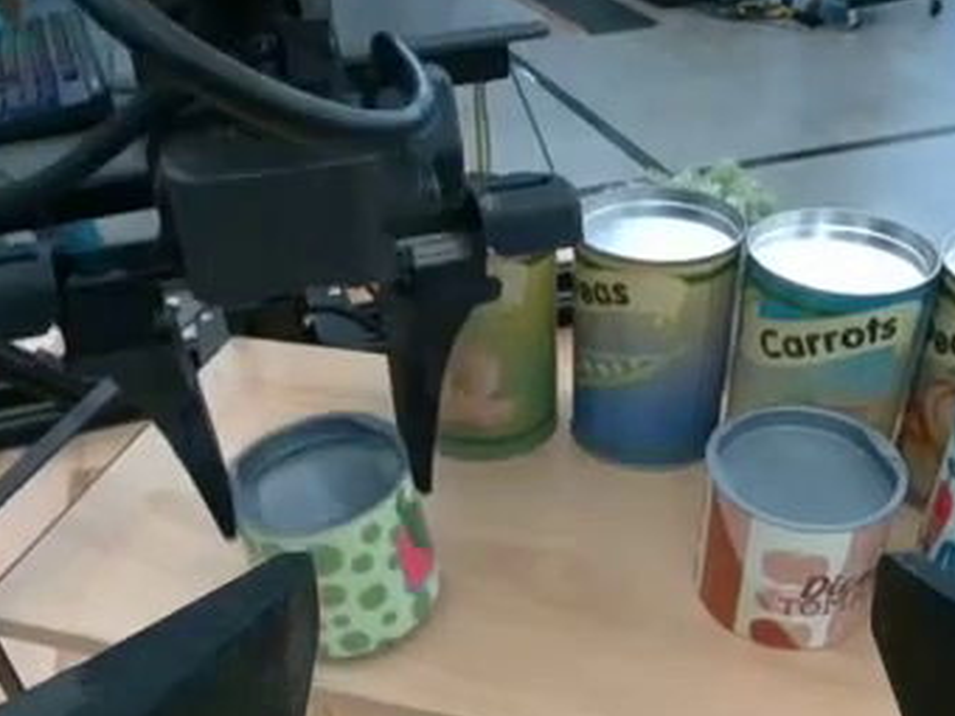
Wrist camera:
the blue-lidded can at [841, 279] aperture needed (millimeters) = 62
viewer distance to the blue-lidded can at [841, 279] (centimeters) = 32
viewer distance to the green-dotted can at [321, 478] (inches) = 12
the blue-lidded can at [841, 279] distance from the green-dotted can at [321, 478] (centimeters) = 19
